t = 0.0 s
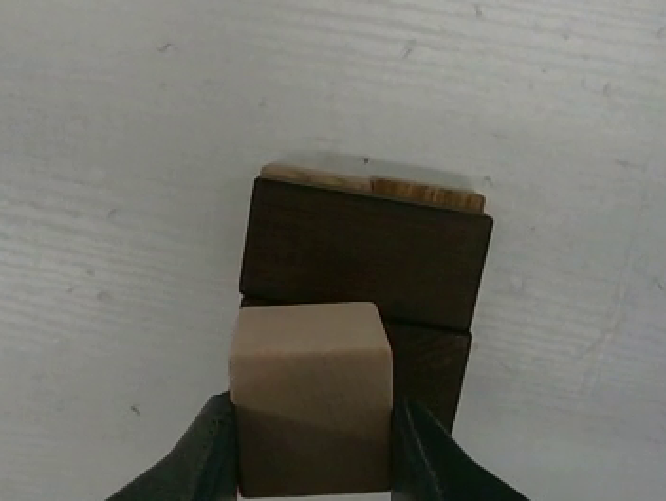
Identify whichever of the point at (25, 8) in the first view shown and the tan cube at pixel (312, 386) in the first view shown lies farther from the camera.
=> point at (25, 8) in the first view shown
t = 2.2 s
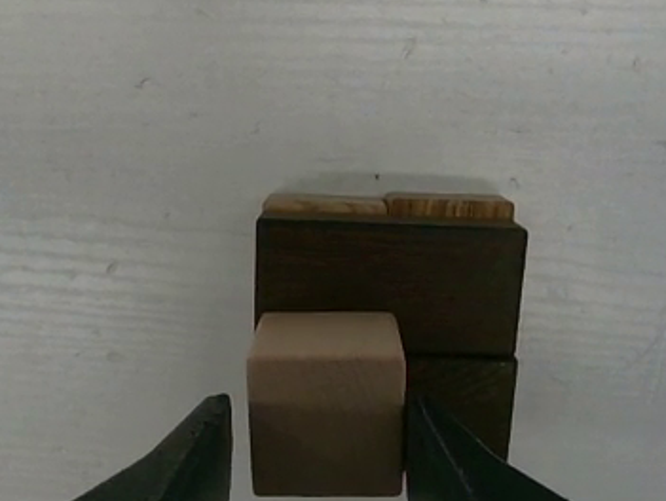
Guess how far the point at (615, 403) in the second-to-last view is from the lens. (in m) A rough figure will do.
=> 0.22
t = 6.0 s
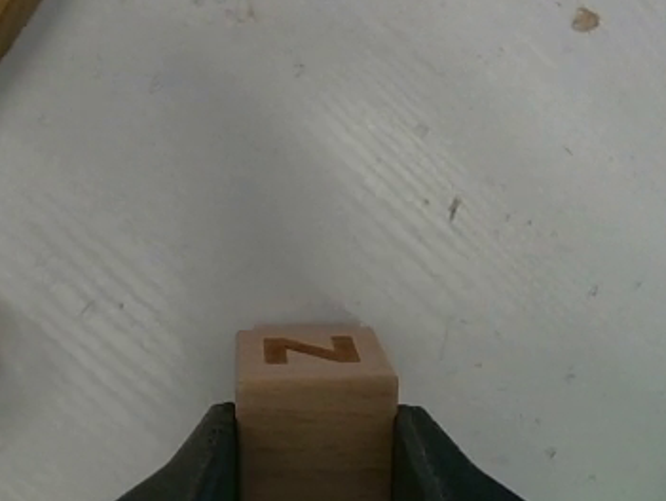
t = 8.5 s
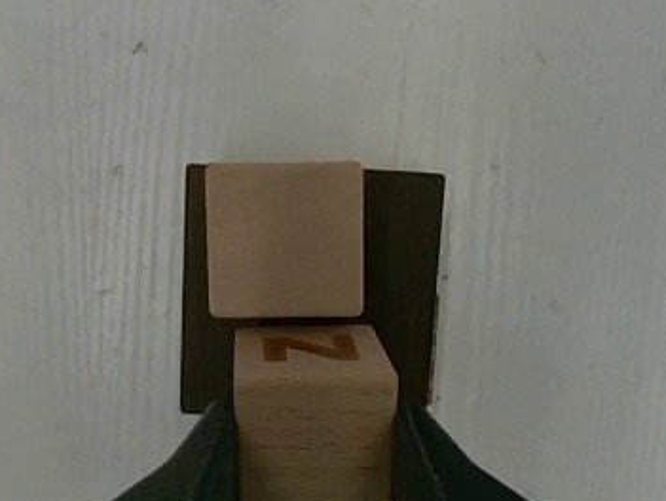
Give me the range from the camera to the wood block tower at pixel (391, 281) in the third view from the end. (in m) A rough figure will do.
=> 0.16
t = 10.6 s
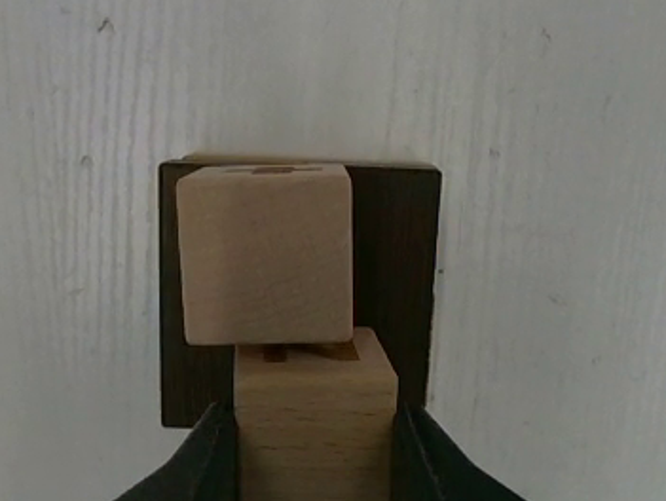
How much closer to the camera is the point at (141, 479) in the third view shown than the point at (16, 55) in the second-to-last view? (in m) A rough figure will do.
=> 0.03
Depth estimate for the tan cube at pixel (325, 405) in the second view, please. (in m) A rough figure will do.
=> 0.14
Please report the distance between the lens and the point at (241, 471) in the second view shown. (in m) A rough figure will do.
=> 0.20
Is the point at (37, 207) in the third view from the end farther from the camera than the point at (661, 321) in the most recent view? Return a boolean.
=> false
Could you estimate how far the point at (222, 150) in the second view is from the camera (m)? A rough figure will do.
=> 0.19
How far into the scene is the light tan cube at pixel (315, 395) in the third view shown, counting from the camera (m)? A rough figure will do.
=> 0.13
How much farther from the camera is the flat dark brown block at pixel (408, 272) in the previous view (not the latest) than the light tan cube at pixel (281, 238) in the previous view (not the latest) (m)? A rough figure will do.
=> 0.03
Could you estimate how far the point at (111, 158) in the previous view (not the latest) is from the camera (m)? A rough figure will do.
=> 0.20
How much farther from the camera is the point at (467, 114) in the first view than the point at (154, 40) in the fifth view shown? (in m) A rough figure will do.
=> 0.03
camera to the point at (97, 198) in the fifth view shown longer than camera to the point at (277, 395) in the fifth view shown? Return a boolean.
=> true
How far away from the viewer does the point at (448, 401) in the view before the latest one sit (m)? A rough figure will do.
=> 0.21
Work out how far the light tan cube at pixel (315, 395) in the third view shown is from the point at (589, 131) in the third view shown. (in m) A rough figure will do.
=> 0.08
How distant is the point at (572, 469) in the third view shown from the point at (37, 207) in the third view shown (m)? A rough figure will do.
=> 0.14
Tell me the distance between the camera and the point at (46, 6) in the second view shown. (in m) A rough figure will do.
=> 0.18
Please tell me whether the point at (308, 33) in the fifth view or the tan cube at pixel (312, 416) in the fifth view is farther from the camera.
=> point at (308, 33) in the fifth view
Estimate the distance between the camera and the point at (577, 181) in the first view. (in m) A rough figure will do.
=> 0.21
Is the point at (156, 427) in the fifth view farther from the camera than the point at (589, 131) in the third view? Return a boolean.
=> true
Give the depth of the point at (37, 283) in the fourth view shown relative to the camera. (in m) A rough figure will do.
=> 0.20
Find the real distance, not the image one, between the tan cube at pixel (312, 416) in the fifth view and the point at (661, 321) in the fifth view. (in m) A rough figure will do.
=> 0.11
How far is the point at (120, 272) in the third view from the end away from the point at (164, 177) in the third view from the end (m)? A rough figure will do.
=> 0.02
